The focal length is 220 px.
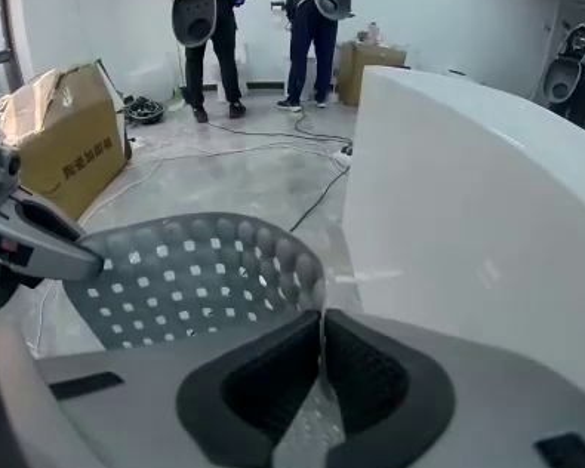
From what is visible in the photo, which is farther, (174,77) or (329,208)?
(174,77)

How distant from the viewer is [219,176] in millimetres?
1102

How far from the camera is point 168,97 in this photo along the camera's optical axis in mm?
2310

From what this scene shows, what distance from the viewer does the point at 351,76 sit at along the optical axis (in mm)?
1821

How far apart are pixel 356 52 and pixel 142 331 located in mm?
2407

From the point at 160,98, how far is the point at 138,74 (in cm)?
38.3

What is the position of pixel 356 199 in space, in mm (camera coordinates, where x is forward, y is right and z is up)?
(637, 188, 101)

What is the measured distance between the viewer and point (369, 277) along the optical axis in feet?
1.791

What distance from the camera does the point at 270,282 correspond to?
0.602 ft

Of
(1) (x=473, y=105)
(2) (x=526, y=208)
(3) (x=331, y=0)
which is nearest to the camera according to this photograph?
(2) (x=526, y=208)

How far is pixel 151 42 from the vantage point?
6.525 feet

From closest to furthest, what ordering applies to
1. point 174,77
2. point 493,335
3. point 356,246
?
point 493,335
point 356,246
point 174,77

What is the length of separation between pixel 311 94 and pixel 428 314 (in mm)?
2333

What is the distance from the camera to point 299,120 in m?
1.653

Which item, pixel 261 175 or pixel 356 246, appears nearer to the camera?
pixel 356 246

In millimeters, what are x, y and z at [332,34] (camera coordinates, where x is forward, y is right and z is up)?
(1388, 286, 1637)

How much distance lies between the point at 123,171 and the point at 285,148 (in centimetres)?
101.3

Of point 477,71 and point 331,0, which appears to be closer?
point 331,0

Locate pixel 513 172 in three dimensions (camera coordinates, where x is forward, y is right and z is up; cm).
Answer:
(12.8, 18.3, 4.5)

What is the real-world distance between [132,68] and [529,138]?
12.299 ft

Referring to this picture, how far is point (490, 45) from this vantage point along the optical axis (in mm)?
1693

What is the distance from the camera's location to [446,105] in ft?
0.653

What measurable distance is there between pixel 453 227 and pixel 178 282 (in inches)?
11.51
